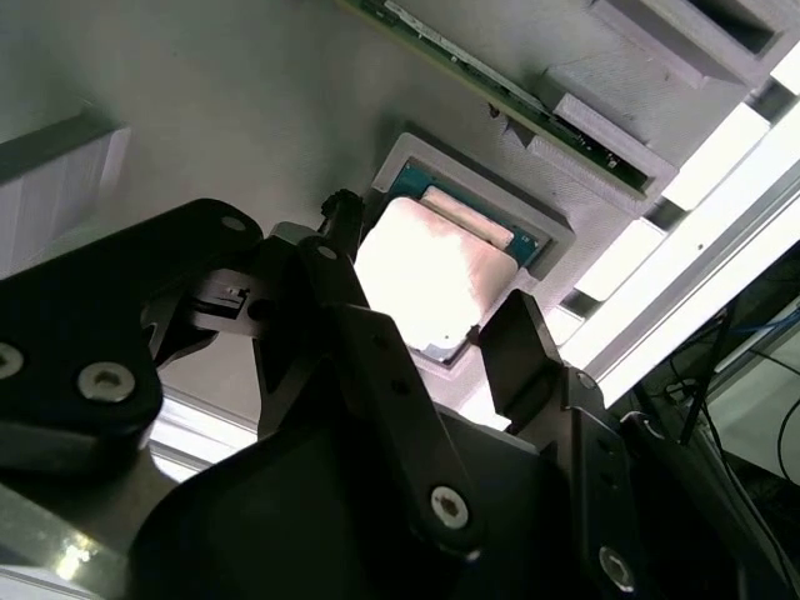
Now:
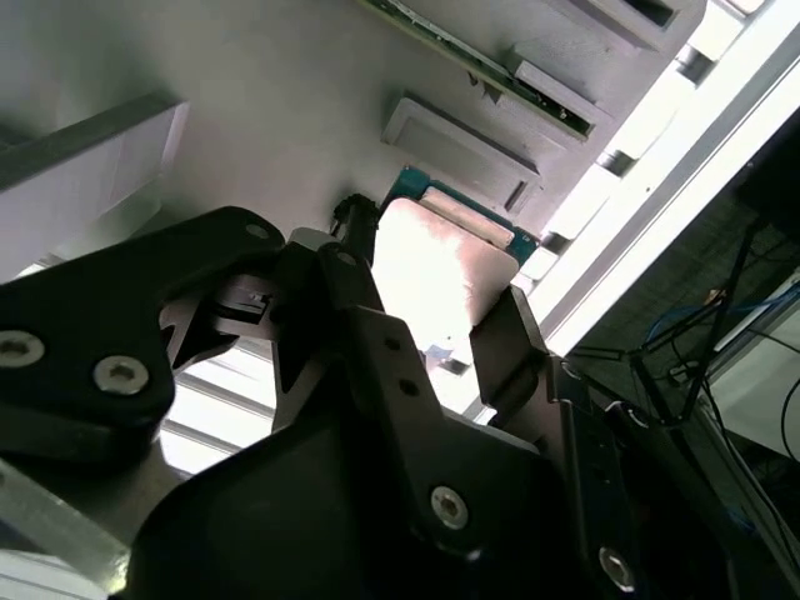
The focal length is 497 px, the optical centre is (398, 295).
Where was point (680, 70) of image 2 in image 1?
[752, 106]
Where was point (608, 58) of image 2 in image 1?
[666, 87]
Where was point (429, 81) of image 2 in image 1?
[437, 110]
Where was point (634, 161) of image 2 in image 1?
[685, 213]
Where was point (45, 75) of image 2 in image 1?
out of view
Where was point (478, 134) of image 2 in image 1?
[497, 178]
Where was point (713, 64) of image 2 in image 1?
[794, 100]
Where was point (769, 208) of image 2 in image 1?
hidden
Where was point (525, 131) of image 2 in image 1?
[556, 176]
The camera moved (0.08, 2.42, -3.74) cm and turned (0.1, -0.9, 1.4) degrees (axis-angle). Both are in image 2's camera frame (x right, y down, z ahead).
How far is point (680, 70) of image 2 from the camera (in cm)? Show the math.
Same point in image 1: (752, 106)
Lens distortion: small
Without the rotation = (752, 106) rotated by (-0.1, 0.9, -1.4) degrees = (759, 96)
Parallax in x = 759 - 680 = 79 px
Pixels from centre = 759 - 398 = 361 px
Depth = (focal length * move right - pixels from centre * move ahead) / parallax = (497 * 0.08 - 361 * (-3.74)) / 79 = (39.76 - (-1350.14)) / 79 = 1389.9 / 79 = 17.6 cm
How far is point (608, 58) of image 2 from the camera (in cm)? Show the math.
Same point in image 1: (666, 87)
Lens distortion: small
Without the rotation = (666, 87) rotated by (-0.1, 0.9, -1.4) degrees = (671, 80)
Parallax in x = 671 - 608 = 63 px
Pixels from centre = 671 - 398 = 273 px
Depth = (focal length * move right - pixels from centre * move ahead) / parallax = (497 * 0.08 - 273 * (-3.74)) / 63 = (39.76 - (-1021.02)) / 63 = 1060.78 / 63 = 16.8 cm
